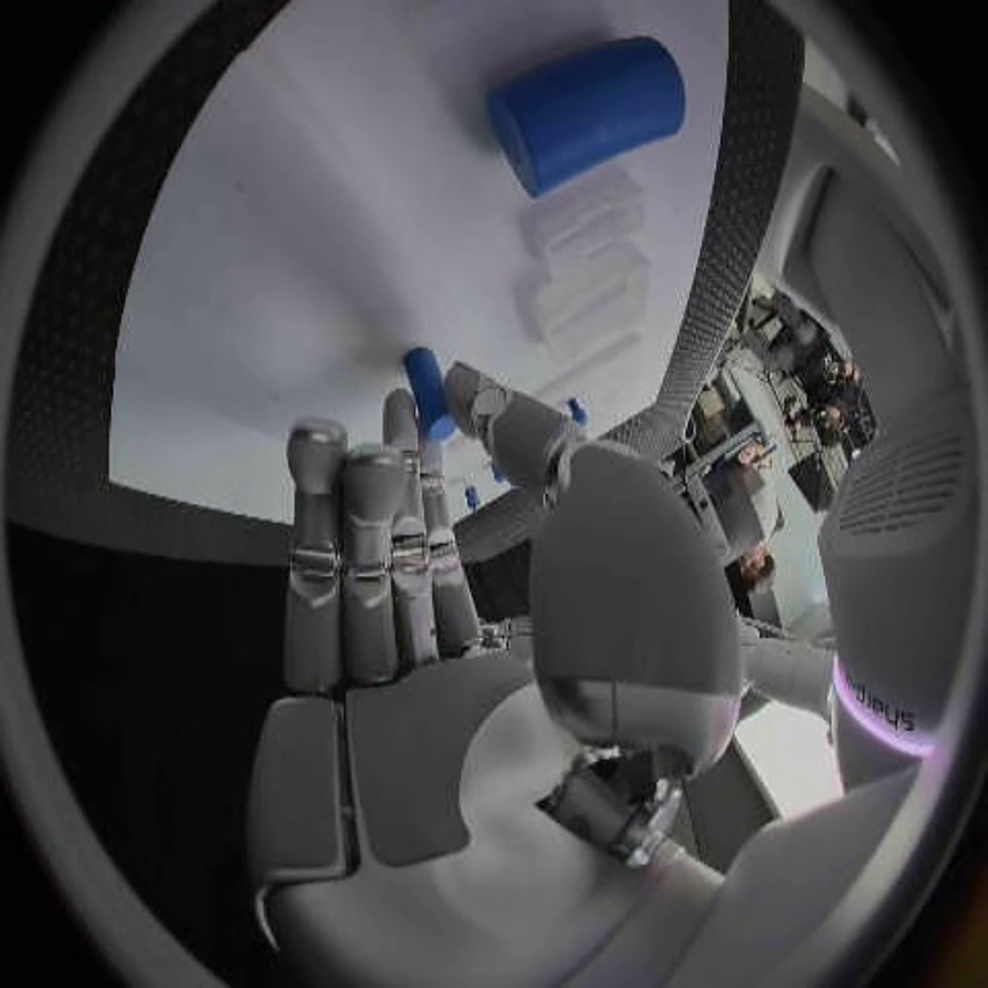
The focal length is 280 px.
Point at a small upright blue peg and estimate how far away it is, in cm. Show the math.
Position in the image: (427, 390)
Edge pixels: (417, 349), (440, 439)
Span in the image = √((440 − 417)² + (439 − 349)²) = 93 px
Actual span ≈ 4.1 cm
Distance = focal length × actual span / span in the image = 280 × 4.1 / 93 = 12.3 cm
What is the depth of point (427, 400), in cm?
12.0
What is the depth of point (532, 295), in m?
0.137
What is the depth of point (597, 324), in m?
0.165
